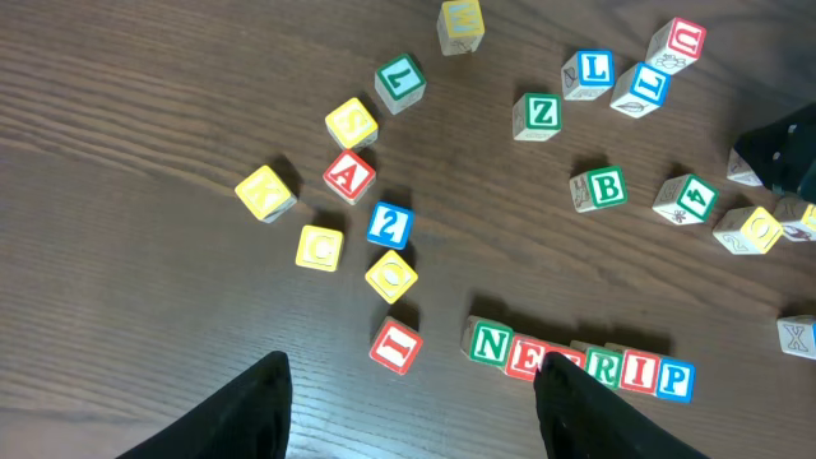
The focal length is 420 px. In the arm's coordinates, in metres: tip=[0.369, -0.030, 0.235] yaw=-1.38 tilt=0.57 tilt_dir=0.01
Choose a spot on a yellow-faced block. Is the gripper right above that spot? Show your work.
Yellow-faced block: at (392, 278)
Going straight down, the gripper lands at: (374, 302)
Offset right in the image ≈ 0.011 m
Offset up in the image ≈ 0.020 m
Image right, in the arm's axes = (cos(yaw), sin(yaw)) = (cos(-1.38), sin(-1.38)) = (0.190, -0.982)
Image up, in the arm's axes = (-sin(yaw), cos(yaw)) = (0.982, 0.190)
Move = offset right × image right + offset up × image up = 0.011 × (0.190, -0.982) + 0.020 × (0.982, 0.190) = (0.022, -0.007) m
New position = tip + move = (0.369, -0.030) + (0.022, -0.007) = (0.391, -0.037) m
Length of the move = √(0.022² + (-0.007)²) = 0.023 m
Lined up (within 0.02 m)? 0.023 ≥ 0.02, so no
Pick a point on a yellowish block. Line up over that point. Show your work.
Yellowish block: at (268, 198)
Going straight down, the gripper lands at: (374, 302)
Offset right in the image ≈ -0.081 m
Offset up in the image ≈ 0.078 m
Image right, in the arm's axes = (cos(yaw), sin(yaw)) = (cos(-1.38), sin(-1.38)) = (0.190, -0.982)
Image up, in the arm's axes = (-sin(yaw), cos(yaw)) = (0.982, 0.190)
Move = offset right × image right + offset up × image up = -0.081 × (0.190, -0.982) + 0.078 × (0.982, 0.190) = (0.061, 0.094) m
New position = tip + move = (0.369, -0.030) + (0.061, 0.094) = (0.430, 0.064) m
Length of the move = √(0.061² + 0.094²) = 0.112 m
Lined up already (within 0.02 m)? 0.112 ≥ 0.02, so no
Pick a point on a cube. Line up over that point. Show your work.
Cube: at (686, 196)
Going straight down, the gripper lands at: (374, 302)
Offset right in the image ≈ 0.250 m
Offset up in the image ≈ 0.088 m
Image right, in the arm's axes = (cos(yaw), sin(yaw)) = (cos(-1.38), sin(-1.38)) = (0.190, -0.982)
Image up, in the arm's axes = (-sin(yaw), cos(yaw)) = (0.982, 0.190)
Move = offset right × image right + offset up × image up = 0.250 × (0.190, -0.982) + 0.088 × (0.982, 0.190) = (0.134, -0.229) m
New position = tip + move = (0.369, -0.030) + (0.134, -0.229) = (0.503, -0.259) m
Length of the move = √(0.134² + (-0.229)²) = 0.265 m
Lined up already (within 0.02 m)? 0.265 ≥ 0.02, so no
